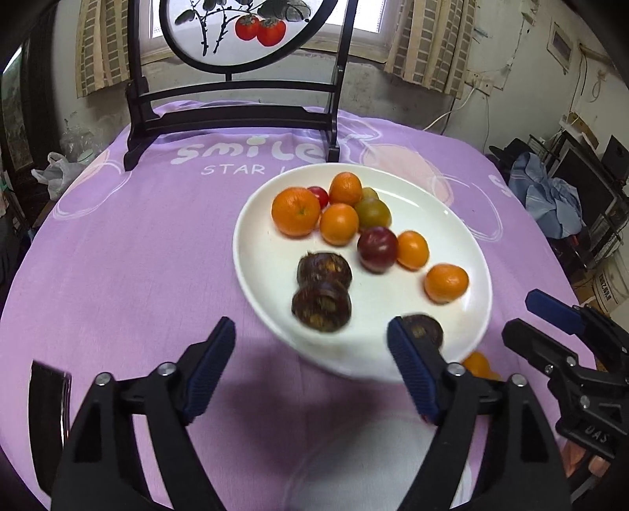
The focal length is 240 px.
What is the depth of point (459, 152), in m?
0.434
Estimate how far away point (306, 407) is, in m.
0.148
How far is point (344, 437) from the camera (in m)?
0.136
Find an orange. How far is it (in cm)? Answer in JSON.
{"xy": [295, 210], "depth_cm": 20.7}
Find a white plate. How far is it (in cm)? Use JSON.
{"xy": [267, 258], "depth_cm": 21.3}
